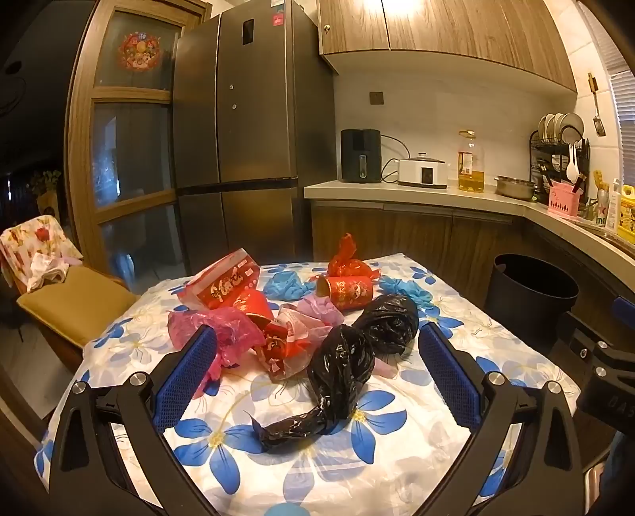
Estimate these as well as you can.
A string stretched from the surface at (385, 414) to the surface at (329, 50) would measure 142.9 cm.
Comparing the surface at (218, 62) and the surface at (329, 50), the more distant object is the surface at (329, 50).
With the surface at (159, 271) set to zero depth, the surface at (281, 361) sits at -94.7 cm.
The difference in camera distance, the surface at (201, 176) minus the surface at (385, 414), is 82.1 cm.
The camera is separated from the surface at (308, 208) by 107.6 cm.
